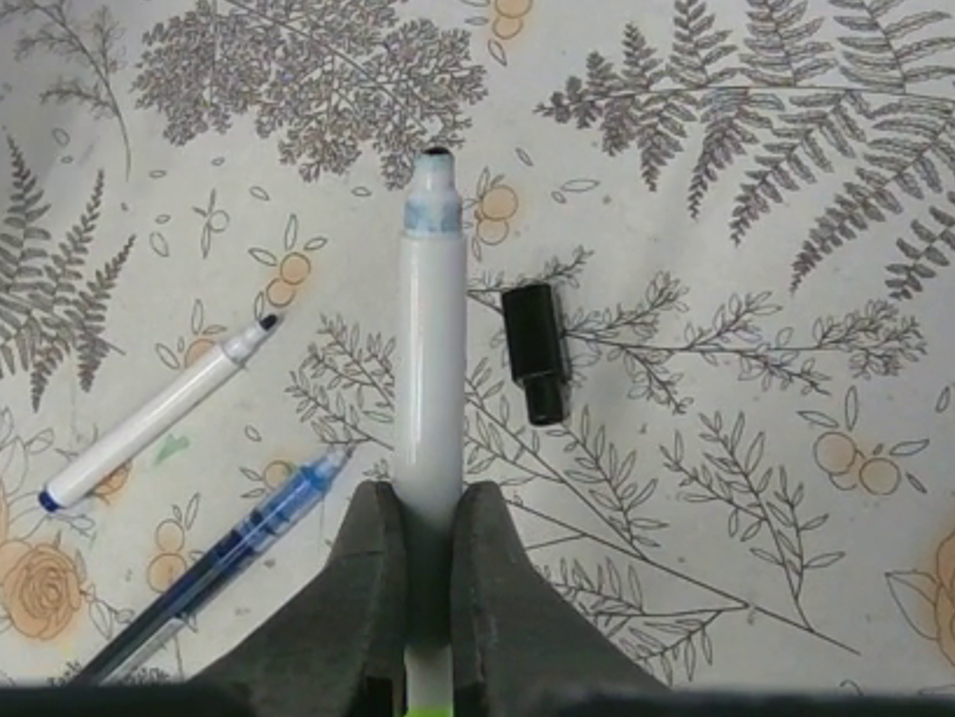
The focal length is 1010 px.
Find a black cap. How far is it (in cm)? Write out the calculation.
Pixel: (533, 351)
Edges: (527, 286), (550, 425)
Size in pixels = √((550 − 527)² + (425 − 286)²) = 141 px
True size ≈ 3.4 cm
Depth = focal length × true size / size in pixels = 1010 × 3.4 / 141 = 24.4 cm
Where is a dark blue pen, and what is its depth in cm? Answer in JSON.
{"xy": [220, 561], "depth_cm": 26.4}
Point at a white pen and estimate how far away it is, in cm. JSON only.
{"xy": [433, 335], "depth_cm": 12.8}
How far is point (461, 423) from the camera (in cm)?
13.2
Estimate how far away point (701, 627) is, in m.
0.228
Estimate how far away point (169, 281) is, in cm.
30.0
